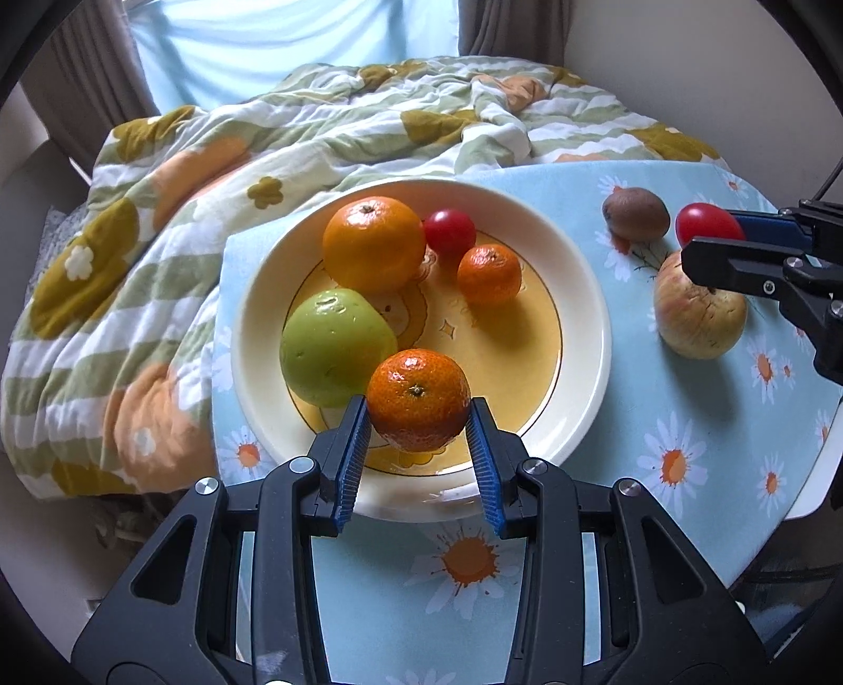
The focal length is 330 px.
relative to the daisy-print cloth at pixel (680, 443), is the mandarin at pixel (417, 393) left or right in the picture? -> left
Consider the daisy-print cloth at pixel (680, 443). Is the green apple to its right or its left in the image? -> left
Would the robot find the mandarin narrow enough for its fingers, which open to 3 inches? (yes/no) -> Yes.
